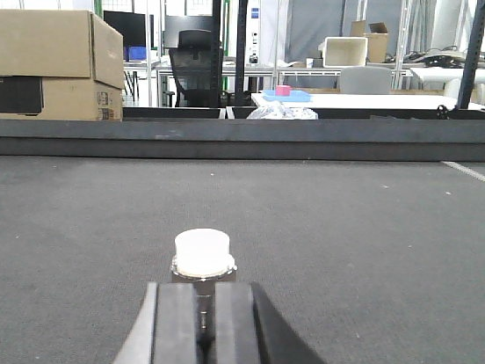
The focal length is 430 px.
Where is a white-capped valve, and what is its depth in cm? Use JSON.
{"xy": [201, 254], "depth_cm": 31.3}
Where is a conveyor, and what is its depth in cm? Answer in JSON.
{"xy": [38, 236], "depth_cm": 56.3}
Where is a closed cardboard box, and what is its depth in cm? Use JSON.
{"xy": [10, 61], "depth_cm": 90.3}
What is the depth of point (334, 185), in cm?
76.7
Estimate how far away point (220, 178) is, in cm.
80.8
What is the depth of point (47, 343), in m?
0.367
